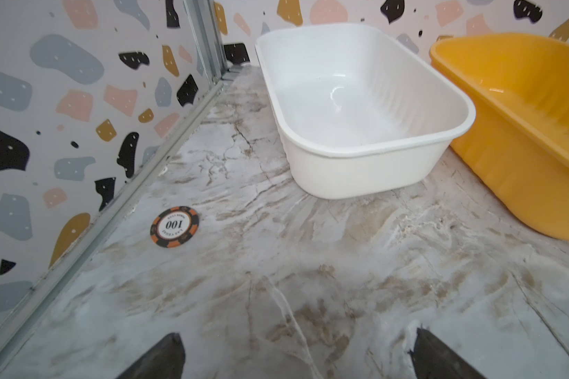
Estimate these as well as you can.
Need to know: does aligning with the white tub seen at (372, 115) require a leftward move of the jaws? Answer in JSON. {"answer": false}
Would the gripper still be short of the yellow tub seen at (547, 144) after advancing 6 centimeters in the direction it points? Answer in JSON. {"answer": true}
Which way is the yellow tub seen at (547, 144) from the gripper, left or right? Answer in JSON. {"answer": "right"}
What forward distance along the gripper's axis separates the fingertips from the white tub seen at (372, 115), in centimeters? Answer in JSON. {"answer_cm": 25.1}
